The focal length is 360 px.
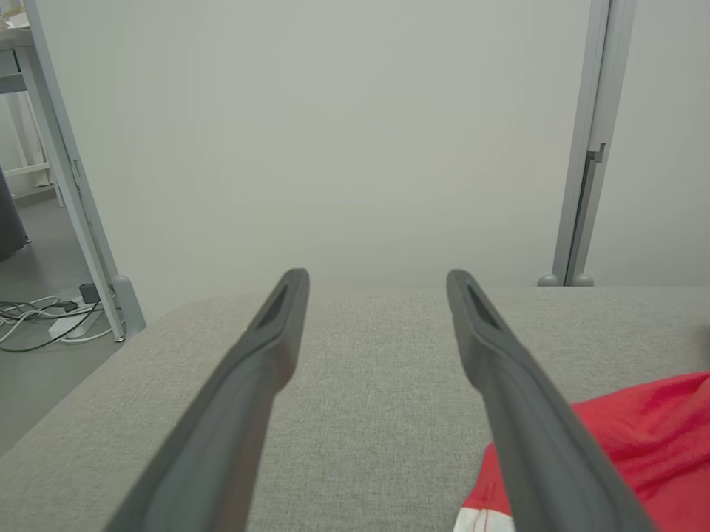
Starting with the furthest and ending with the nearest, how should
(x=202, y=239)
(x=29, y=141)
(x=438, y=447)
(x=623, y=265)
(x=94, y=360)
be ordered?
(x=29, y=141) → (x=94, y=360) → (x=202, y=239) → (x=623, y=265) → (x=438, y=447)

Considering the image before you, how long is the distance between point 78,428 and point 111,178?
2.098ft

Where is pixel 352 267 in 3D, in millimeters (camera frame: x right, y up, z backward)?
(-3, -1, -789)

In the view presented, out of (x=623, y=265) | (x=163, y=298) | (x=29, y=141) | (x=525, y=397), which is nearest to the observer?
(x=525, y=397)

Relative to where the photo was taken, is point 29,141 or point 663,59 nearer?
point 663,59

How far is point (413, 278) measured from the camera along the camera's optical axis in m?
0.774

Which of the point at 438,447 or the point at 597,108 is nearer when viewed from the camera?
the point at 438,447

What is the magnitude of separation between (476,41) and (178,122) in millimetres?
564

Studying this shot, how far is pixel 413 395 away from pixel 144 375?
0.856 ft

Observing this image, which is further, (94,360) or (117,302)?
(94,360)

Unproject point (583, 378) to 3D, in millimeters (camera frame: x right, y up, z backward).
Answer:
(184, -92, -279)

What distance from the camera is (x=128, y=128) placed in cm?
73.7

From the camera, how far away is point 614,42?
0.532 meters

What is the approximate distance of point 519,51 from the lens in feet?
1.849

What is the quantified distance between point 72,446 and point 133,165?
632 millimetres

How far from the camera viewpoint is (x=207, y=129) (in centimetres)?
71.1

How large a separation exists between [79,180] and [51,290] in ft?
2.779

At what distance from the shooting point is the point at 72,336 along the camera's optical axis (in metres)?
1.180

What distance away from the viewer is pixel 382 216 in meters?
0.728

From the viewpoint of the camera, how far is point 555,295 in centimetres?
41.6

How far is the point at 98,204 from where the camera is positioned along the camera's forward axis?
826 mm

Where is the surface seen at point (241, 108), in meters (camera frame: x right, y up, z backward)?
(-0.208, 0.293, -0.683)

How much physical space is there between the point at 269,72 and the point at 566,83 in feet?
1.693
